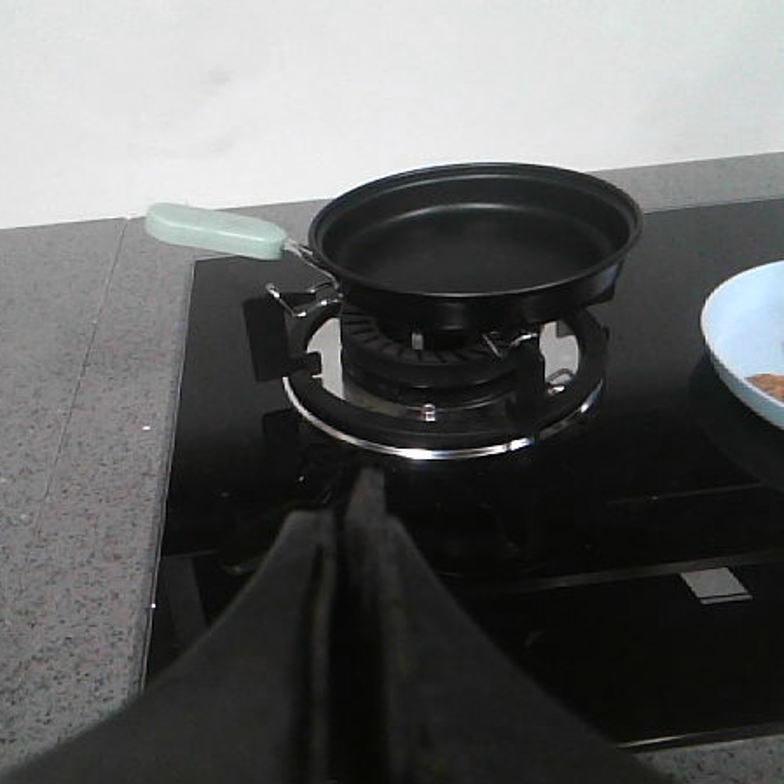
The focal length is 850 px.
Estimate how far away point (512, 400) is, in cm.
42.3
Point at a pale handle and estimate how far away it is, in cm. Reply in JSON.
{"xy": [182, 226], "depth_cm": 38.4}
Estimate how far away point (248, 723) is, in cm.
6.7
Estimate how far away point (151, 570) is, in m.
0.374
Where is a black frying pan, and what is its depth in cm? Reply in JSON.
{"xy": [474, 245], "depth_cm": 48.2}
